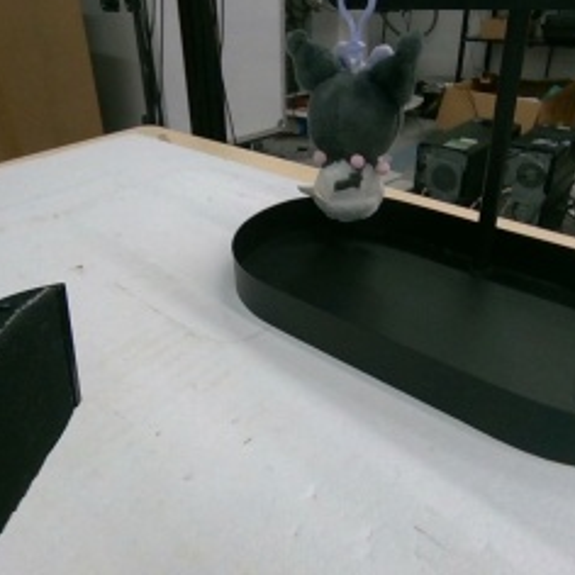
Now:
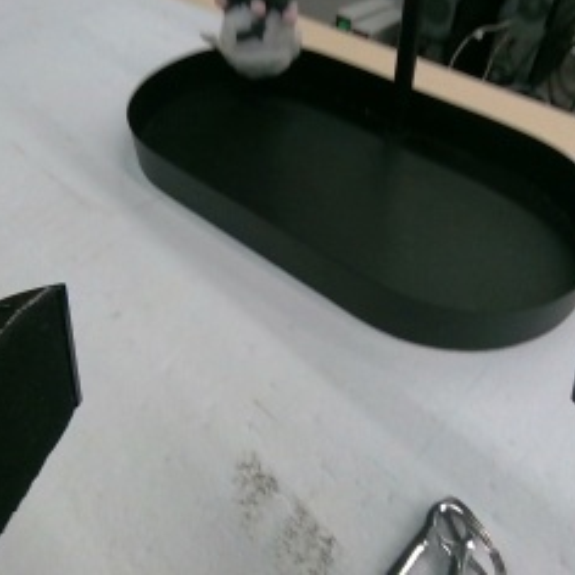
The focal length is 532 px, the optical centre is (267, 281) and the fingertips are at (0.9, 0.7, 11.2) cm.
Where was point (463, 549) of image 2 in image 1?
out of view
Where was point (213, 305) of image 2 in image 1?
[345, 428]
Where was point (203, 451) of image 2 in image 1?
out of view
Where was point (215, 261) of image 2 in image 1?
[336, 386]
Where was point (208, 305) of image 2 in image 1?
[340, 429]
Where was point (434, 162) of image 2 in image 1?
[525, 291]
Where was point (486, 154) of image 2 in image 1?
out of view
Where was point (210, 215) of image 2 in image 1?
[325, 341]
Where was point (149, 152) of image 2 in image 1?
[255, 280]
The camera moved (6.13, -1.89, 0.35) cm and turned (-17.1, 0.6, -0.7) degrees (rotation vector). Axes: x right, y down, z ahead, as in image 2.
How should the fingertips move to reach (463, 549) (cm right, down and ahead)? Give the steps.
Match in image 1: out of view, so can't triangulate
Depth: about 18.4 cm
Right of the camera: about 6.9 cm
Down from the camera: about 9.4 cm
From the fingertips = (right, down, depth) - fingertips = (6.9, 9.4, 18.4) - (0.9, 0.7, 11.2) = (6.0, 8.7, 7.2) cm
Between the fingers? no
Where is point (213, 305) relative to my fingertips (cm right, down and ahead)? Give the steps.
Match in image 1: (345, 428)
Lens distortion: small
Corrected for the turn = (345, 428) rotated by (17.1, -0.6, 0.7) degrees = (336, 266)
Shift in x = 336 - 213 = 123 px
Pixels from centre = 336 - 267 = 69 px
Depth = (focal length * move right - pixels from centre * move ahead) / shift = (532 * 6.13 - 69 * 0.35) / 123 = (3261.16 - 24.15) / 123 = 3237.01 / 123 = 26.3 cm
Right of the camera = (x - centre x) * depth / focal length = (213 - 267) * 26.3 / 532 = -2.7 cm
Down from the camera = (y - centre y) * depth / focal length = (305 - 281) * 26.3 / 532 = 1.2 cm
From the fingertips = (right, down, depth) - fingertips = (-2.7, 1.2, 26.3) - (0.9, 0.7, 11.2) = (-3.6, 0.5, 15.1) cm
Between the fingers? no
